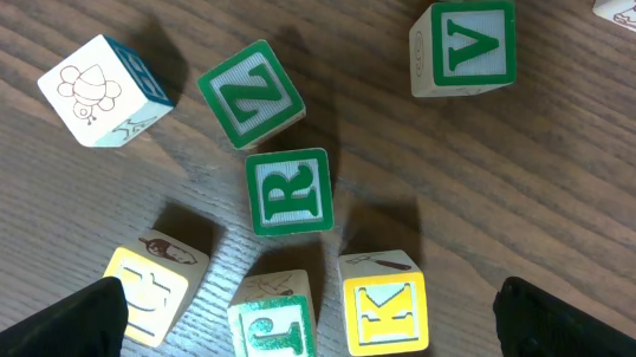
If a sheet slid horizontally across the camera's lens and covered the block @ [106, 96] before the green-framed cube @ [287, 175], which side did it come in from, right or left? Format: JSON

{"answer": "left"}

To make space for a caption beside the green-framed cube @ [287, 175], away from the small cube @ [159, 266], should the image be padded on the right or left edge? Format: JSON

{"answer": "right"}

